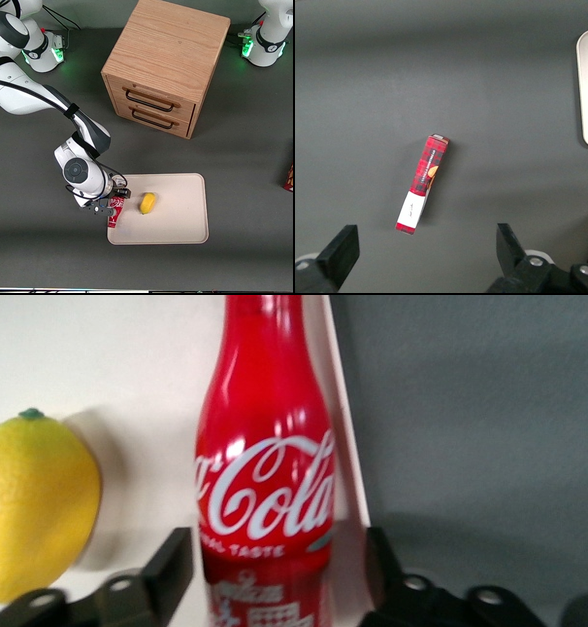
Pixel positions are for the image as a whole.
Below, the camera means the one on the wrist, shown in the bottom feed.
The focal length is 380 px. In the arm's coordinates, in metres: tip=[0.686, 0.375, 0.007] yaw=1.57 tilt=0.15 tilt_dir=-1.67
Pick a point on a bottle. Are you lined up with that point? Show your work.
Bottle: at (266, 471)
Going straight down, the gripper lands at: (274, 541)
Offset right in the picture ≈ 0.005 m (measured in the arm's xy plane; from this camera angle, the point appears left of the landing spot)
Offset up in the picture ≈ 0.036 m
Picture right, in the arm's axes = (cos(yaw), sin(yaw)) = (cos(1.57), sin(1.57)) = (0.001, 1.000)
Picture up, in the arm's axes = (-sin(yaw), cos(yaw)) = (-1.000, 0.001)
Move = offset right × picture right + offset up × picture up = 0.005 × (0.001, 1.000) + 0.036 × (-1.000, 0.001) = (-0.036, 0.005) m
New position = tip + move = (0.686, 0.375) + (-0.036, 0.005) = (0.650, 0.380) m
Distance to move = √((-0.036)² + 0.005²) = 0.036 m
Lined up (within 0.02 m)? 0.036 ≥ 0.02, so no
